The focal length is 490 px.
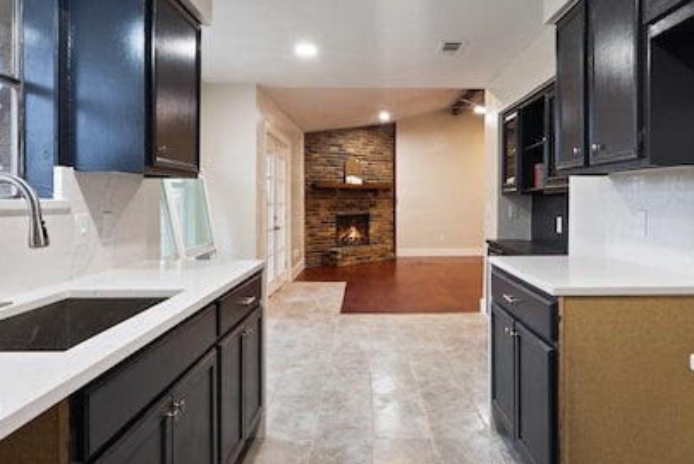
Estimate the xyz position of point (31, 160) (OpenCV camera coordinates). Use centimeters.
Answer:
(-123, -29, 200)

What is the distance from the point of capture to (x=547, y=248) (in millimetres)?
3908

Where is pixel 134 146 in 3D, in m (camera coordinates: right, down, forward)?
(-0.83, -0.34, 1.99)

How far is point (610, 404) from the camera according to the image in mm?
1768

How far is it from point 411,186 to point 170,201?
6.60 m

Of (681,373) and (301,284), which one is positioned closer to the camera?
(681,373)

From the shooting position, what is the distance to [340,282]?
7.60 m

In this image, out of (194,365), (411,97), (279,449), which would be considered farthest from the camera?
(411,97)

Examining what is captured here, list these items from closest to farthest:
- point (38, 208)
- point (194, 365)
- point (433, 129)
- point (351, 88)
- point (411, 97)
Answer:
point (38, 208) < point (194, 365) < point (351, 88) < point (411, 97) < point (433, 129)

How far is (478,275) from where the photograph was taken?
8257 millimetres

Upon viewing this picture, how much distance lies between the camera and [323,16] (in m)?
3.22

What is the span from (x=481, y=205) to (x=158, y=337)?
32.3 feet

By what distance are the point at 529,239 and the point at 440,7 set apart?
2770 millimetres

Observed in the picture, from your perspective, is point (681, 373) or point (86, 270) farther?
point (86, 270)

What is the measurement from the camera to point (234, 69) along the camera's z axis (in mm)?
4669

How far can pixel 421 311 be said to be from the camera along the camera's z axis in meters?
5.55

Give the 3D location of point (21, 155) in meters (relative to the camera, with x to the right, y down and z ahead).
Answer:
(-1.26, -0.31, 1.99)

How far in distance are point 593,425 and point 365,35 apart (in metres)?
2.91

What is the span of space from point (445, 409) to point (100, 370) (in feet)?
7.78

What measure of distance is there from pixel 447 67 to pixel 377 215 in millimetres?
5993

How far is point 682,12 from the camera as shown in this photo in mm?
1473

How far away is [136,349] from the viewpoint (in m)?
1.23

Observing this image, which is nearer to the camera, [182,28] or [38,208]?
[38,208]
